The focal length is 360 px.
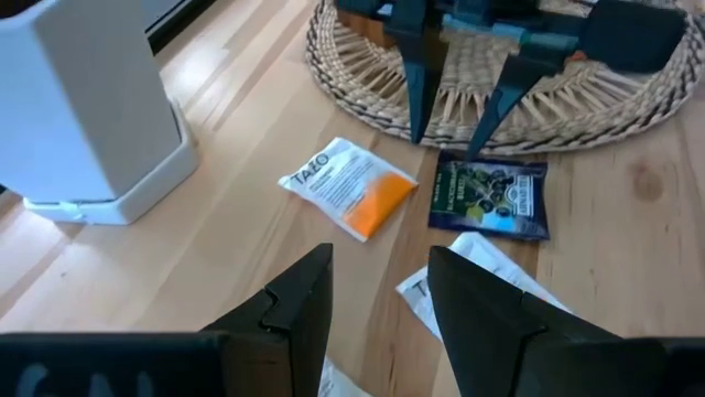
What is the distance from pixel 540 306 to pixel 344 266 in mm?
166

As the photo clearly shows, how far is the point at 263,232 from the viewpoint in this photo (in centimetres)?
24.7

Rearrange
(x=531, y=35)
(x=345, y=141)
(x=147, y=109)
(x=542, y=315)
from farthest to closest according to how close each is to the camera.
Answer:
(x=345, y=141), (x=147, y=109), (x=531, y=35), (x=542, y=315)

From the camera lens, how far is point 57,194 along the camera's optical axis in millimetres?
241

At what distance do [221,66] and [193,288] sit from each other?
244 millimetres

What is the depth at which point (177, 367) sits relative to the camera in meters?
0.034

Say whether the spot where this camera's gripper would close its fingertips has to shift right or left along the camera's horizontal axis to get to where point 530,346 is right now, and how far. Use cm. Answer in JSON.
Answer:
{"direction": "right", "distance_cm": 1.9}

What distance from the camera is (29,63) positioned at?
169 millimetres

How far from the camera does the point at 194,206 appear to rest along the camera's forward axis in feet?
0.869

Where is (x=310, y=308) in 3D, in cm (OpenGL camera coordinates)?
(-0.9, -2.1, -7.1)

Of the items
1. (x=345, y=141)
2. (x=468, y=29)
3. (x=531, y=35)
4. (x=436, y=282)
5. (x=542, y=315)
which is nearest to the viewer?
(x=542, y=315)

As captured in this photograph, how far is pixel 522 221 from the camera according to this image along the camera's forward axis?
9.15 inches

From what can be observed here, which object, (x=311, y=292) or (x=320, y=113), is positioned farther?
(x=320, y=113)

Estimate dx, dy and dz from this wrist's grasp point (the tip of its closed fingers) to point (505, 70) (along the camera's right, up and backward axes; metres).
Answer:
(0.075, 0.093, -0.091)

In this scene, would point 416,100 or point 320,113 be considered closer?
point 416,100

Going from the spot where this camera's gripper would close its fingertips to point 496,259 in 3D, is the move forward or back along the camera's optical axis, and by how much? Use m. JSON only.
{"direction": "forward", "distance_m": 0.108}

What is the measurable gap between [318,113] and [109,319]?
21.5cm

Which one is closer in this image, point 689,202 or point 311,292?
point 311,292

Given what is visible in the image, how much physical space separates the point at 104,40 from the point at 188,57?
0.199 meters

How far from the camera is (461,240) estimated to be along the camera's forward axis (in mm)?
228

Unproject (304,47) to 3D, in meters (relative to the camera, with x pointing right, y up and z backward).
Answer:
(-0.053, 0.162, -0.376)

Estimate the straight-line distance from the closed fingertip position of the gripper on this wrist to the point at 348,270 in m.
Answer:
0.119

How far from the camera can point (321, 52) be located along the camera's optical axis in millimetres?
357

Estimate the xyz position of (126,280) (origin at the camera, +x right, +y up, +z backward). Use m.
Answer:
(-0.151, -0.052, -0.233)

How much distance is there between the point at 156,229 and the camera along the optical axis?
25.5cm

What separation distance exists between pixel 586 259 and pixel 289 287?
8.30 inches

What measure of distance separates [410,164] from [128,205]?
20.5cm
